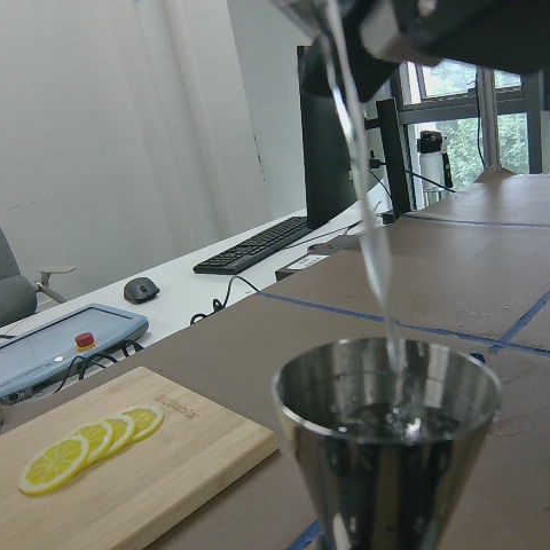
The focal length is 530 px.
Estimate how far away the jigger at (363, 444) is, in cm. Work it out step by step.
Physical size ≈ 5.7 cm
Endpoints: (290, 444), (481, 444)
Size in pixels = 481 − 290 = 191 px
Distance = focal length × physical size ÷ size in pixels = 530 × 5.7 ÷ 191 = 15.8 cm
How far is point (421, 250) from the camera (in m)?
0.89
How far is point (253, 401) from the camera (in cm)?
52.7
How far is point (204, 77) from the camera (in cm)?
236.6
